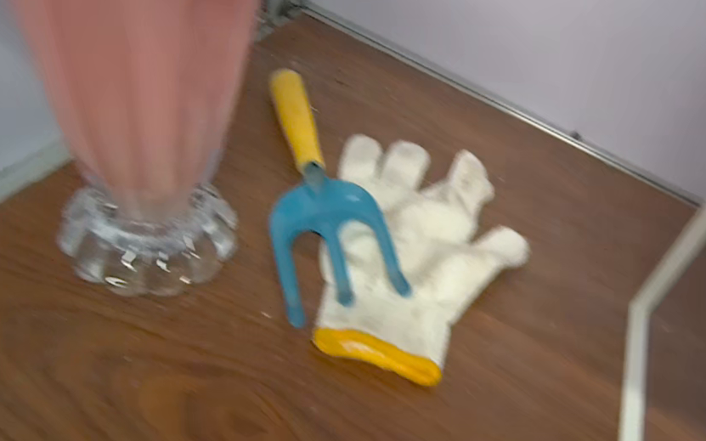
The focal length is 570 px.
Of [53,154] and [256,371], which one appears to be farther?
[53,154]

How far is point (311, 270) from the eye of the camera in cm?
36.4

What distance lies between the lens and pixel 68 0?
0.215 meters

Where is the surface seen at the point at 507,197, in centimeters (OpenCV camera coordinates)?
(12.6, -1.7, 44.6)

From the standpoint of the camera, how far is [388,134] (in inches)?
18.74

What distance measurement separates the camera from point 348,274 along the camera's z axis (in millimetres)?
354

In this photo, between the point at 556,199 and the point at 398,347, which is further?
the point at 556,199

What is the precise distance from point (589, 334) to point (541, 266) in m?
0.057

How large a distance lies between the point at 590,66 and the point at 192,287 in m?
0.415

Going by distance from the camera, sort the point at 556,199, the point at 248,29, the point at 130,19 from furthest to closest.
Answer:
1. the point at 556,199
2. the point at 248,29
3. the point at 130,19

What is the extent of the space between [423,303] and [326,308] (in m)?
0.060

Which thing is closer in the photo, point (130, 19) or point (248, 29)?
point (130, 19)

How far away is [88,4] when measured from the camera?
0.215 meters

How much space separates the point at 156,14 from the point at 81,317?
6.62 inches

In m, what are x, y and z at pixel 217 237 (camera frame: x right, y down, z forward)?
(-0.079, 0.010, 0.358)

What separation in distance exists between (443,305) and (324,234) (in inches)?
3.43

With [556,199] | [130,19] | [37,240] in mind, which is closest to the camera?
[130,19]

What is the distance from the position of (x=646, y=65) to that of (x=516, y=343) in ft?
1.028

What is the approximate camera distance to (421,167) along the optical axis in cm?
44.4

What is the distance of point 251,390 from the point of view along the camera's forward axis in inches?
12.00

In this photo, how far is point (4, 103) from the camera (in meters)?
0.370

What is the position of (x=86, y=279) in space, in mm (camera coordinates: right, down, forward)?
(-142, 30, 334)

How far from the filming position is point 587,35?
1.698 feet
